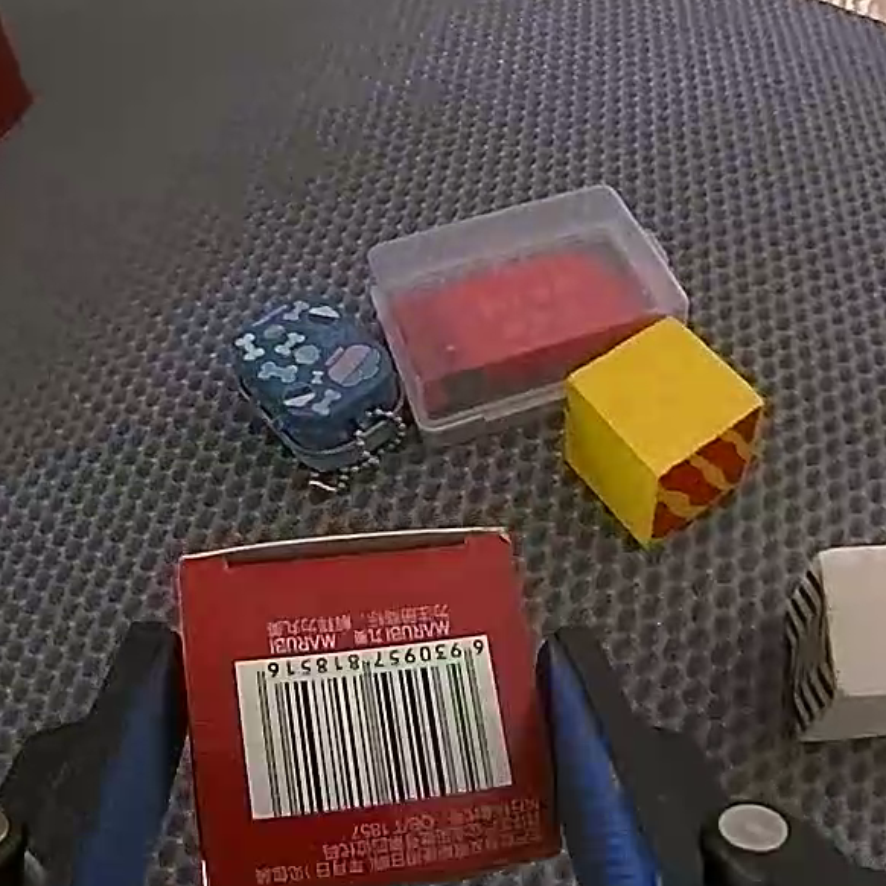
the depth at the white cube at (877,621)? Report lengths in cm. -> 15.7 cm.
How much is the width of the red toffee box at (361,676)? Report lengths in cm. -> 4.1 cm.
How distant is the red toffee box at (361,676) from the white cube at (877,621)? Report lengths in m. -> 0.109 m.
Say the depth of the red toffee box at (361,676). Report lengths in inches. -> 4.3 in.
